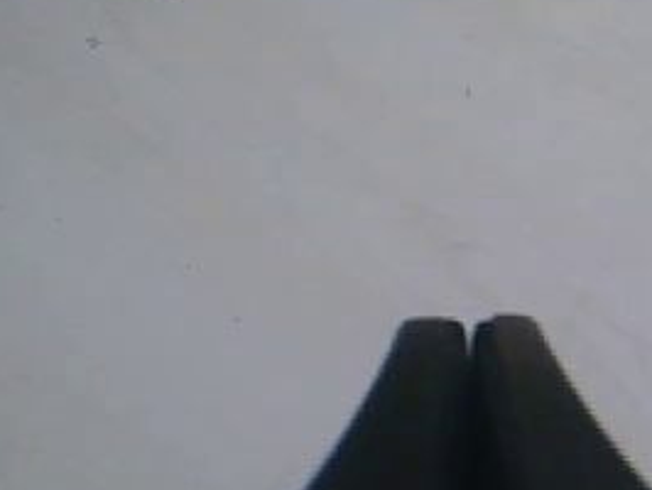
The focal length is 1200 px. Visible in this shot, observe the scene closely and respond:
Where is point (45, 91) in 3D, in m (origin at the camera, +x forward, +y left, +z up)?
(0.422, 0.095, 0.053)

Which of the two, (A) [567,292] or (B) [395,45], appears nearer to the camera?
(A) [567,292]

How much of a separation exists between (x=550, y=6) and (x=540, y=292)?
0.10 metres

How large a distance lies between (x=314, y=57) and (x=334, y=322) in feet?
0.30

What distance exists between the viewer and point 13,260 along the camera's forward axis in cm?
40.6

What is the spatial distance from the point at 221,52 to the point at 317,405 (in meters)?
0.12

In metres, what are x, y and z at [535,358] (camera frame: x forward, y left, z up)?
(0.107, -0.018, -0.010)

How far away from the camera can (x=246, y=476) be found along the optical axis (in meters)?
0.38

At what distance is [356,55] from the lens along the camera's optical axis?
411mm

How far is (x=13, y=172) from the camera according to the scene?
16.34 inches

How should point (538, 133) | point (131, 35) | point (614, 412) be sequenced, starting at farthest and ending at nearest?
point (131, 35), point (538, 133), point (614, 412)

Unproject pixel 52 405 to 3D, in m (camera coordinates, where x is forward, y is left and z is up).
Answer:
(0.391, 0.082, -0.047)

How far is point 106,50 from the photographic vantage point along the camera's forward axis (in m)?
0.42

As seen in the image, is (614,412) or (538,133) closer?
(614,412)

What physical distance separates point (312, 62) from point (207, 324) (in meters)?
0.09

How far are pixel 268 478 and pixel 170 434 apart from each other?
3.3 centimetres

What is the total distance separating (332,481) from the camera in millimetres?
89

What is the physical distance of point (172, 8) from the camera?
1.396ft

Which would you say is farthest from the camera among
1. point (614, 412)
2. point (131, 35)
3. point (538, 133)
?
point (131, 35)

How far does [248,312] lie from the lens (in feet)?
1.28

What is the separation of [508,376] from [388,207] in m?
0.29

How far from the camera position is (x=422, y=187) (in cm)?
39.5
